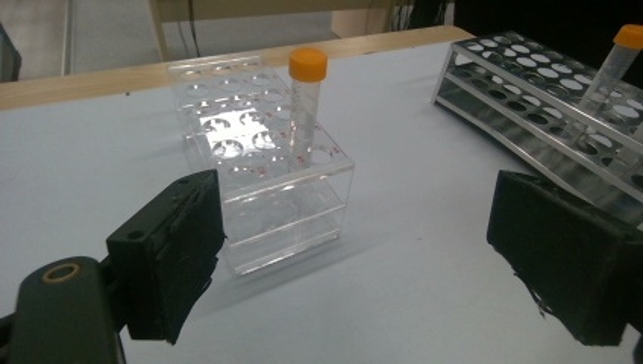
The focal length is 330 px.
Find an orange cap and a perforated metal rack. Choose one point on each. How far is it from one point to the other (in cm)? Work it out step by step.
Orange cap: at (308, 59), depth ≈ 17.4 cm
Perforated metal rack: at (580, 140), depth ≈ 27.7 cm
Gap in the image plane ≈ 22.8 cm
Depth gap = 27.7 - 17.4 = 10.3 cm
Straight-line distance = √(gap in the image plane² + depth gap²) = √(22.8² + 10.3²) = 25.0 cm
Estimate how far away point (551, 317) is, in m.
0.214
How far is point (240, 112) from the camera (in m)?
0.225
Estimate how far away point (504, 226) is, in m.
0.079
